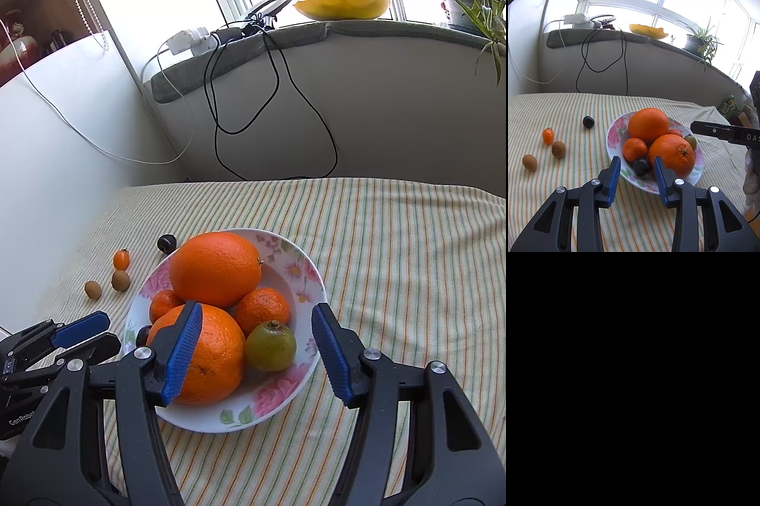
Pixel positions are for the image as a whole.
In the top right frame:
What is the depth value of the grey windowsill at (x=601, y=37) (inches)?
13.7 inches

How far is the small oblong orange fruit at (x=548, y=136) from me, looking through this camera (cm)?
16.9 centimeters

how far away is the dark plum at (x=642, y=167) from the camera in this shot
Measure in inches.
5.7 inches

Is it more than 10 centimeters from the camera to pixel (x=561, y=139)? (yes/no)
Yes

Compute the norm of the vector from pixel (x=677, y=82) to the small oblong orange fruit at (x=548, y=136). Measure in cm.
59.8 centimeters

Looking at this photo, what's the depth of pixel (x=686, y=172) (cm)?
14.0 centimeters

